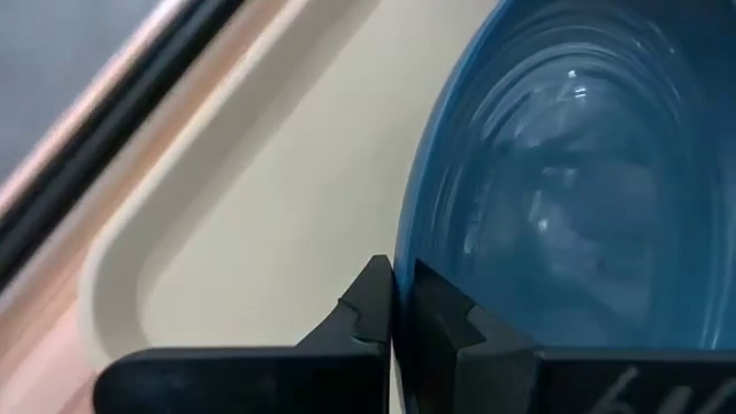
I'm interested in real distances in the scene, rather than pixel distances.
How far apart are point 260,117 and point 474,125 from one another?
0.155 metres

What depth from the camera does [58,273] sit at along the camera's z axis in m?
0.232

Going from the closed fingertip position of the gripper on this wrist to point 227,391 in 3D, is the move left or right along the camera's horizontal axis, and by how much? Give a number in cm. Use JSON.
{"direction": "left", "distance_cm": 2.4}

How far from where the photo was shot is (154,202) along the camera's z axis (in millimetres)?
234

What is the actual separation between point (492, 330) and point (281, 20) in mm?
230

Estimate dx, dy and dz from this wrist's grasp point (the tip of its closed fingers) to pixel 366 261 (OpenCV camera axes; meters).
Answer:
(-0.013, 0.013, 0.122)

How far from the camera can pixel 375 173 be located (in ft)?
0.777

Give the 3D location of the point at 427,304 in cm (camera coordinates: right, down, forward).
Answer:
(1.1, 1.9, 7.6)

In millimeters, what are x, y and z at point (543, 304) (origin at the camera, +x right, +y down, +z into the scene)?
(63, 34, 136)

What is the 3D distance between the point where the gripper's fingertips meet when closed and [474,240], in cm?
3.4

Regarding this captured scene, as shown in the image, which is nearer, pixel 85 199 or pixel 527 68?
pixel 527 68

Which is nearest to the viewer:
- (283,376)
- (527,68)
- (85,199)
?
(283,376)

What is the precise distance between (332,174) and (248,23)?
112 mm

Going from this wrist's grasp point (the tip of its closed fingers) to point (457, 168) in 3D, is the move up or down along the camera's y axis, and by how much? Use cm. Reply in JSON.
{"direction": "up", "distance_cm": 3.3}

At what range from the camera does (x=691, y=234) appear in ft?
0.504

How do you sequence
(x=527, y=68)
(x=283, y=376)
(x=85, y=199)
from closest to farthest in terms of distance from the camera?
(x=283, y=376)
(x=527, y=68)
(x=85, y=199)

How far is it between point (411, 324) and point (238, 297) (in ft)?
0.550

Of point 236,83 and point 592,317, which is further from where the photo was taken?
point 236,83

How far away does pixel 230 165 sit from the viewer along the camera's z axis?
0.232m

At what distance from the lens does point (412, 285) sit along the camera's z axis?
8.6 centimetres

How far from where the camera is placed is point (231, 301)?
0.734 feet

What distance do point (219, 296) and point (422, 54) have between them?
0.199 metres

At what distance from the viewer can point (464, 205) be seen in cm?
12.8

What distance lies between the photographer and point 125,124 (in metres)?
0.231

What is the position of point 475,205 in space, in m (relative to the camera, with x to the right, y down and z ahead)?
(0.037, -0.002, 0.130)

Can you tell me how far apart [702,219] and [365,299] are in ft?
0.528

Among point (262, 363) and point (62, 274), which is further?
point (62, 274)
